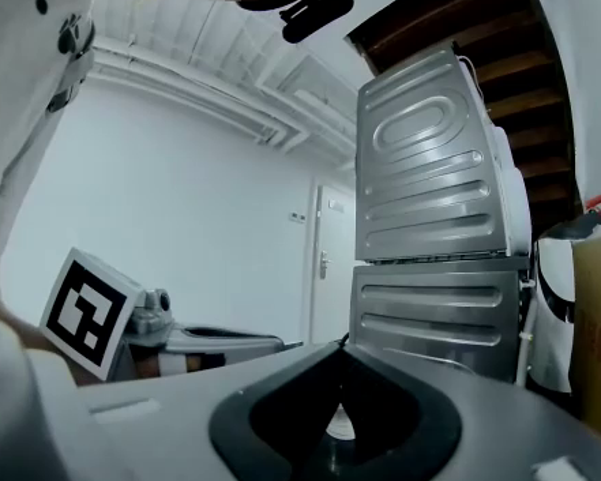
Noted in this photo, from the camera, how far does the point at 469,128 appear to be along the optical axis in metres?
0.410

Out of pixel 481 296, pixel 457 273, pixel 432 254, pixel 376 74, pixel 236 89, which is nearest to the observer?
pixel 481 296

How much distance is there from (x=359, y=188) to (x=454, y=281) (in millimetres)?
456

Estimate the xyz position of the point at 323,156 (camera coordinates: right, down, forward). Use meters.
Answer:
(0.278, -1.116, 2.592)

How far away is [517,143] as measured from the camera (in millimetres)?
891

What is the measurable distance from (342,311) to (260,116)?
234.0 centimetres

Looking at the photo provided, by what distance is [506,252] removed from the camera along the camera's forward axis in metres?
0.322

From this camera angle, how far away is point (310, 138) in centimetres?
233.5

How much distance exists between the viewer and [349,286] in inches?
101.39

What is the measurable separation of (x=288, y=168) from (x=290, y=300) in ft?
4.786

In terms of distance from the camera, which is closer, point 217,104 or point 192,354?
point 192,354

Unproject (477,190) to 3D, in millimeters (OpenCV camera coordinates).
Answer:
(434, -131, 386)

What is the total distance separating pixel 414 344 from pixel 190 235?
1743 millimetres

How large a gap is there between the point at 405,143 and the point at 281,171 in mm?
1815

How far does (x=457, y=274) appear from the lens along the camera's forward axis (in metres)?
0.406

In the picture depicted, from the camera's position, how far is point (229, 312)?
178.1 cm

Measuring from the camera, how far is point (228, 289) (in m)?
1.805

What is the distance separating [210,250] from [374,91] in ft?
5.387

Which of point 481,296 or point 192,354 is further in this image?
point 481,296

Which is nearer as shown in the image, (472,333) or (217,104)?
(472,333)

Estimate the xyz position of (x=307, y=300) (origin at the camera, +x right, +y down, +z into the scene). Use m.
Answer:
(0.064, 0.663, 2.235)

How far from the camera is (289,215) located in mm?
2250

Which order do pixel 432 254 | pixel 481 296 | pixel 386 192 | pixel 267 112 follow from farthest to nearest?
pixel 267 112 > pixel 386 192 > pixel 432 254 > pixel 481 296
